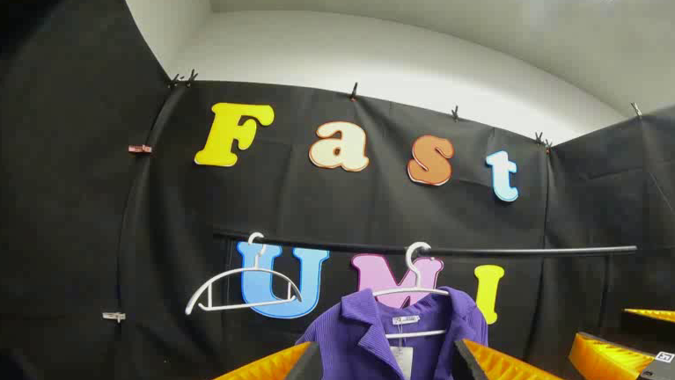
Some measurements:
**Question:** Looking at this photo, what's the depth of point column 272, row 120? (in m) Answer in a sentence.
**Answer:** The camera is separated from point column 272, row 120 by 1.119 meters.

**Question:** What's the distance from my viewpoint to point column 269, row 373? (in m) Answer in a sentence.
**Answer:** Point column 269, row 373 is at a depth of 0.105 meters.

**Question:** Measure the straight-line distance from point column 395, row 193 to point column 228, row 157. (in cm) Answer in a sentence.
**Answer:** The distance from point column 395, row 193 to point column 228, row 157 is 67.4 centimeters.

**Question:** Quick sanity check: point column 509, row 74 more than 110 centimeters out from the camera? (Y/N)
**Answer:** Y.

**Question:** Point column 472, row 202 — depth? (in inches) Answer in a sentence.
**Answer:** Point column 472, row 202 is at a depth of 42.4 inches.

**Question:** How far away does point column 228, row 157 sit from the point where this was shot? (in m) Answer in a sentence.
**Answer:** Point column 228, row 157 sits 1.044 meters from the camera.

